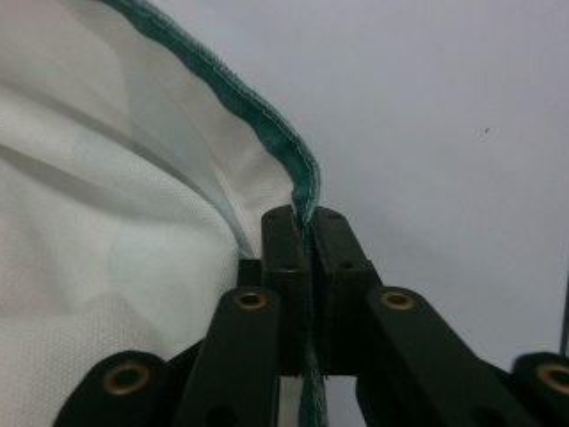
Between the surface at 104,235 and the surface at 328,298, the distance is 9.0 cm.
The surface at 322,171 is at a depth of 17.0 cm.
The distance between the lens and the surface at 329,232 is 9.3 cm.
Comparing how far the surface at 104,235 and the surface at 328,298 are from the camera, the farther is the surface at 104,235.
